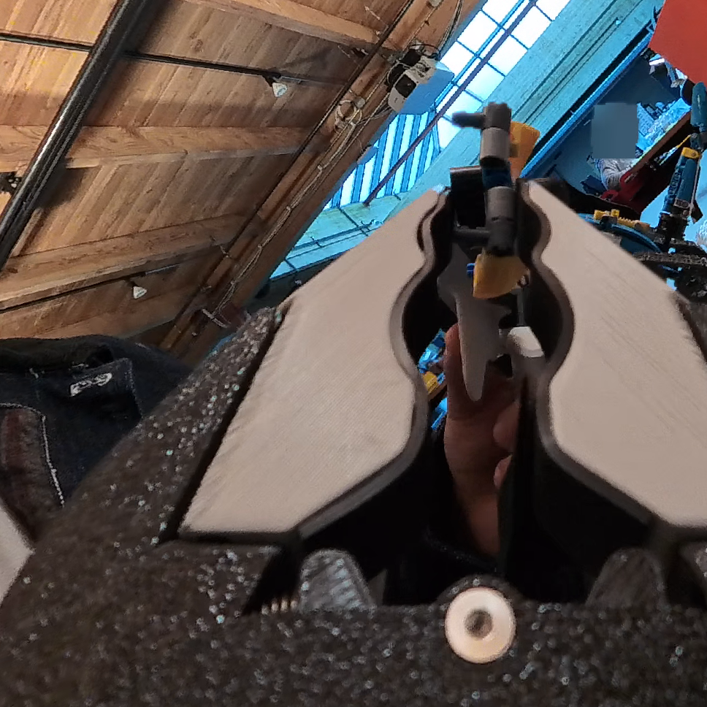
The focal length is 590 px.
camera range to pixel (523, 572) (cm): 23.0
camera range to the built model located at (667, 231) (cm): 51.0
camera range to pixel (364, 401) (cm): 8.2
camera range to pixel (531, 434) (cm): 24.8
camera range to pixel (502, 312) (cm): 26.5
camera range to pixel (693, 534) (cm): 6.0
